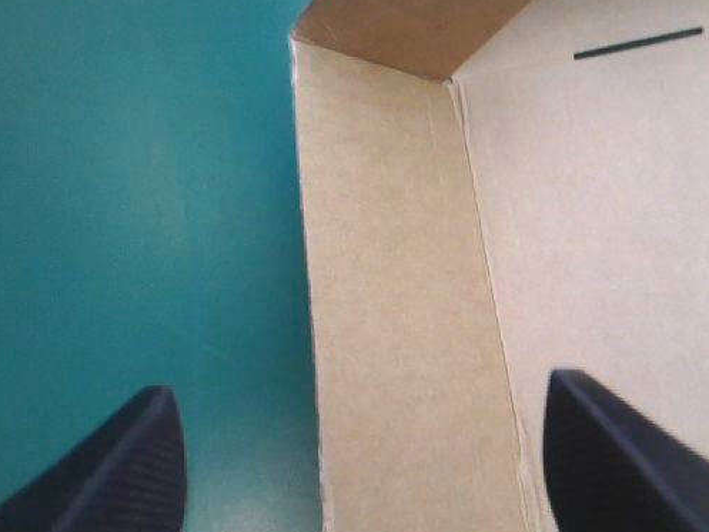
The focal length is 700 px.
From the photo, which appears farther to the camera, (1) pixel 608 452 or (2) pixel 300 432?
(2) pixel 300 432

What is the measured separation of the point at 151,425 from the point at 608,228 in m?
0.270

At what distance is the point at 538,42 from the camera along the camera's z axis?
0.360m

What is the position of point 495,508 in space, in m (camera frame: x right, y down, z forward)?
(0.058, 0.100, 0.295)

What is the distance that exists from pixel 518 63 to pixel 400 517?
228mm

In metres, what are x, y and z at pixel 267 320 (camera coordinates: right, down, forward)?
(-0.043, 0.027, 0.352)

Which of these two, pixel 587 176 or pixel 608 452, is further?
pixel 587 176

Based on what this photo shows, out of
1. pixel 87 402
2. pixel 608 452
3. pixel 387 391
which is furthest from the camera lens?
pixel 87 402

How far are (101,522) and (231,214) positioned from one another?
294 mm

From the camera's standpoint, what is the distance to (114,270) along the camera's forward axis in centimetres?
37.9

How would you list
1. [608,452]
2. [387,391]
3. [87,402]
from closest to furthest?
[608,452]
[387,391]
[87,402]

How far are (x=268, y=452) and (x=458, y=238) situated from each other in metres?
0.135

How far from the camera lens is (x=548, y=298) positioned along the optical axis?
32.5 cm

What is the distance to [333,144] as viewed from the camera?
300 millimetres

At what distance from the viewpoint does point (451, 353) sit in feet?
1.009

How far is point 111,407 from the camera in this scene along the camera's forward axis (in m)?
0.358

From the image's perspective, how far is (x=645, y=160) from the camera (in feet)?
1.088

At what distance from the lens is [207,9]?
1.355 feet

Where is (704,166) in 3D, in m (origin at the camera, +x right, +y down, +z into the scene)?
(0.160, -0.046, 0.325)

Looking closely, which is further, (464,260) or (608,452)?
(464,260)

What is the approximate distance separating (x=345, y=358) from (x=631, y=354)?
13.0cm

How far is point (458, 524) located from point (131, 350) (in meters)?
0.185

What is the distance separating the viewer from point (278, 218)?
36.6cm
